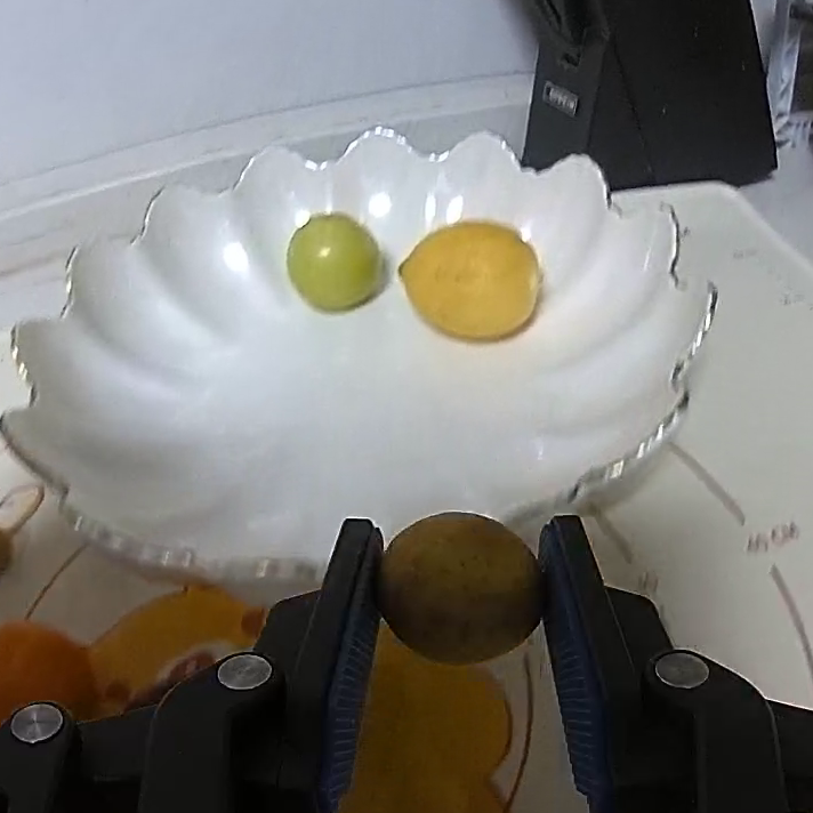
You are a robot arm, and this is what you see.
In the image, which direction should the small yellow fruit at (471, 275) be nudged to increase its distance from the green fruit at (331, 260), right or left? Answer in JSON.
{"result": "right"}
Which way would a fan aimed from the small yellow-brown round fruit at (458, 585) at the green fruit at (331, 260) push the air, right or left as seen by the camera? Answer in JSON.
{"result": "left"}
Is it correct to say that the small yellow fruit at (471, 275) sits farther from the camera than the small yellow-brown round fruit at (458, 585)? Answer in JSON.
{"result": "yes"}
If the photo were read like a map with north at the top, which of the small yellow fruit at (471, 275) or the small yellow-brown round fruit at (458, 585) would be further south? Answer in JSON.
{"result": "the small yellow-brown round fruit"}
